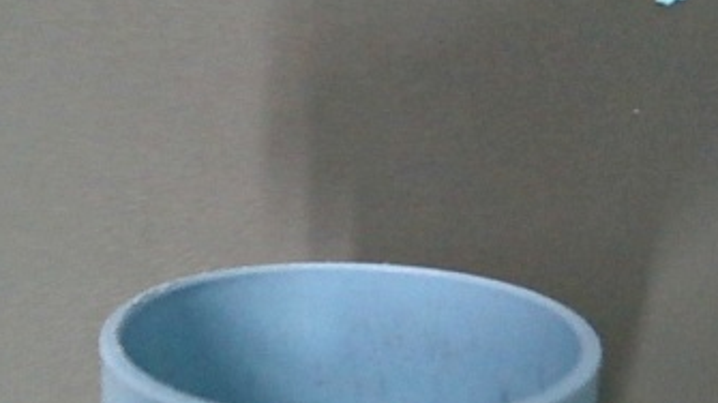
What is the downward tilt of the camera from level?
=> 76 degrees
